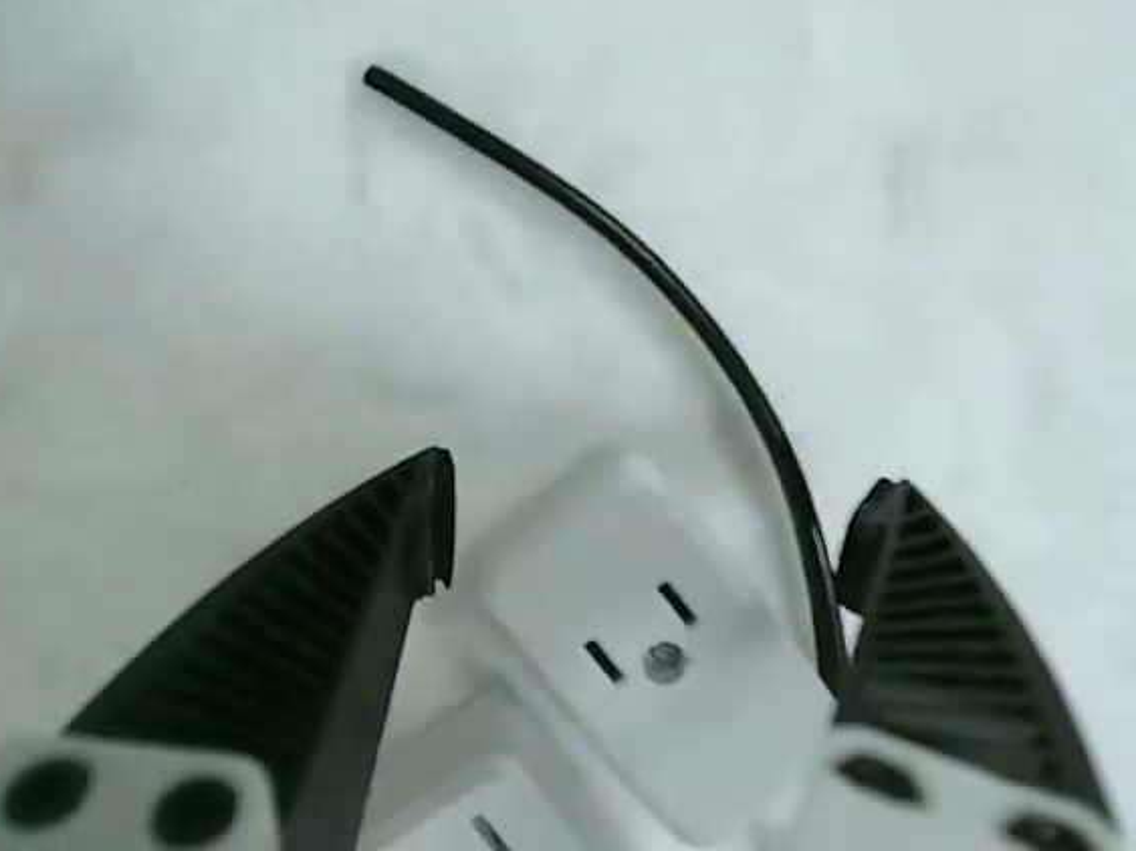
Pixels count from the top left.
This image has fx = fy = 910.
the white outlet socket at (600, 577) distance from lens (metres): 0.126
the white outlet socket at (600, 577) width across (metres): 0.032
